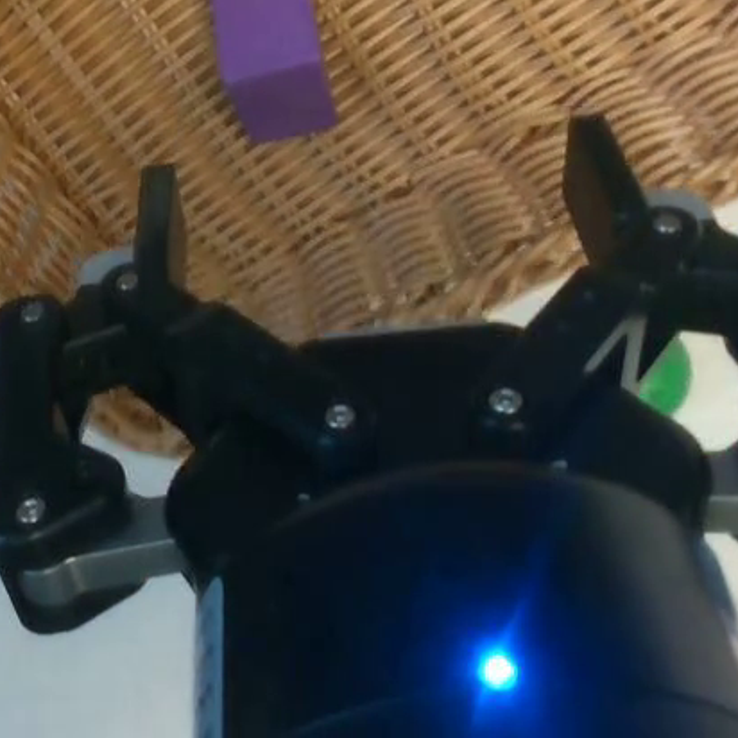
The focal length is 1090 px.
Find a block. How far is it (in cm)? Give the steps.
Pixel: (271, 65)
Edges: (217, 54), (317, 34)
Size in the image = √((317 - 217)² + (54 - 34)²) = 102 px
Real size ≈ 3.0 cm
Distance from the camera = focal length × real size / size in the image = 1090 × 3.0 / 102 = 32.1 cm
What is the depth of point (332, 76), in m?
0.352
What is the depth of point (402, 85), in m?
0.351
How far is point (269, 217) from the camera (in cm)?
38.1
